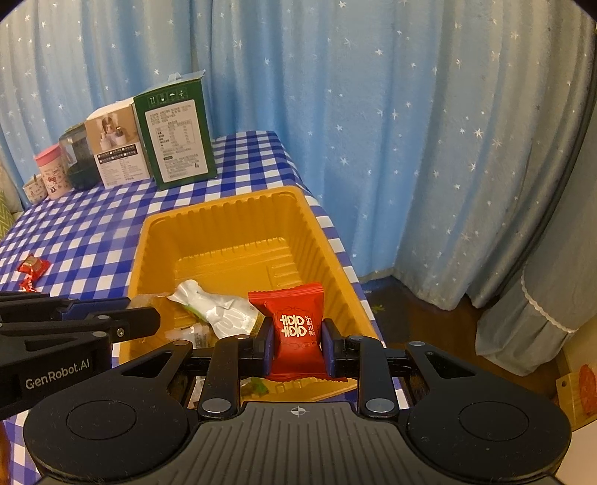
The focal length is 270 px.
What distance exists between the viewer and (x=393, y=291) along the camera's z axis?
123.2 centimetres

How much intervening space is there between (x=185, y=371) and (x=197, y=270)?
290mm

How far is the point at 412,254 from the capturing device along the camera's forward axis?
42.69 inches

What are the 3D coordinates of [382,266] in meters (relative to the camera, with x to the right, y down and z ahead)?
(0.374, 0.039, 1.195)

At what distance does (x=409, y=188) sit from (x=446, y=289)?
48.0 cm

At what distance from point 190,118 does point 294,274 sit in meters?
0.334

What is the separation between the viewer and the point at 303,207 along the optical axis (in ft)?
1.087

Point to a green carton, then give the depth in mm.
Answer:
(175,141), 442 mm

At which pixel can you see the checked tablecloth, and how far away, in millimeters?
(93,231), 416 millimeters

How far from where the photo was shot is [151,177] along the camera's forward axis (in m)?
0.553

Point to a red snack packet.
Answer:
[298, 327]

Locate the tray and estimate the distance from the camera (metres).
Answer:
(224, 203), 0.346 metres

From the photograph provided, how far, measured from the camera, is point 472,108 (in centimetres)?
59.7

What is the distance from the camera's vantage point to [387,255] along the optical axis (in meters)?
1.146

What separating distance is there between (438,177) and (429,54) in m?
0.396

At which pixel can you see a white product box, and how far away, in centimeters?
(119, 145), 48.0 centimeters

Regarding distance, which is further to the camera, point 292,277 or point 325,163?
point 325,163

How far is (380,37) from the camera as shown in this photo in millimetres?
532

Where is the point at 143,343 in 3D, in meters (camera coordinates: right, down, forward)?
(-0.141, 0.078, 0.220)

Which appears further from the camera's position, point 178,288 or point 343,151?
point 343,151

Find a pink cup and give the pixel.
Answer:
(50, 168)

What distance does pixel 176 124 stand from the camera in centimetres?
42.1

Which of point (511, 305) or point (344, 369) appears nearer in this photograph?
point (344, 369)
